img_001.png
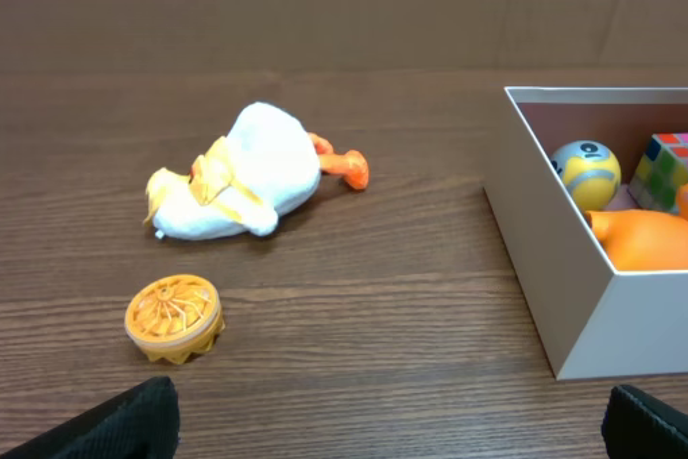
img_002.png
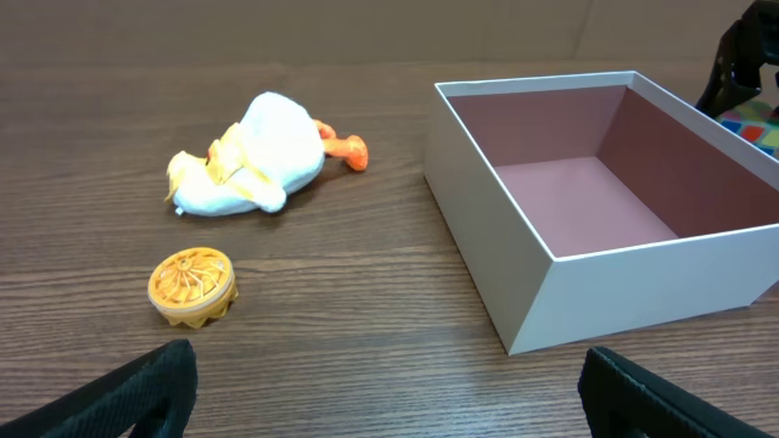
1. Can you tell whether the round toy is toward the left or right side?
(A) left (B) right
A
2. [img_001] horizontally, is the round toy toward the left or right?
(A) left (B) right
B
